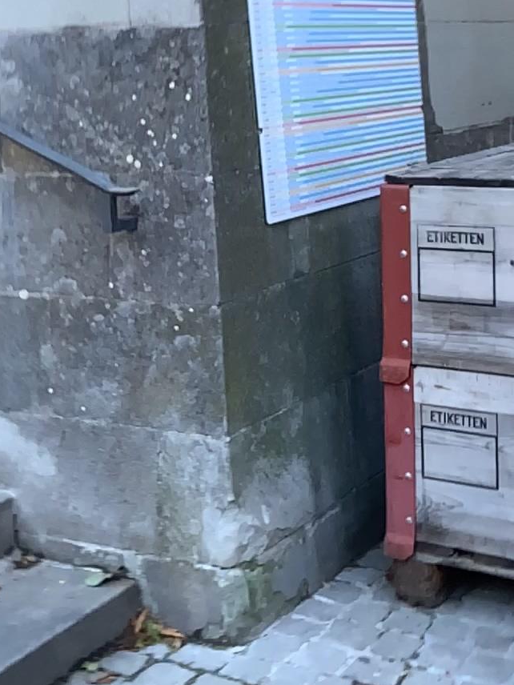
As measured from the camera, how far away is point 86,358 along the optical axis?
2818 mm

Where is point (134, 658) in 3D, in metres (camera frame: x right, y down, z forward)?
(-0.25, 0.63, 2.68)

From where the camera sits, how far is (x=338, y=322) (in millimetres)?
2949

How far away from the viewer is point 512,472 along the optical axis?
2.75m

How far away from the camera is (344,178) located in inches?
119

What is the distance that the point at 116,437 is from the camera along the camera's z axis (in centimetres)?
281

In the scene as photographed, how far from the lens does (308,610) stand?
2885mm

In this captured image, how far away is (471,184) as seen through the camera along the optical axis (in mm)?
2716

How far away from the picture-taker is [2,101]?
280 cm

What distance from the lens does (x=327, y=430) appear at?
9.76 feet
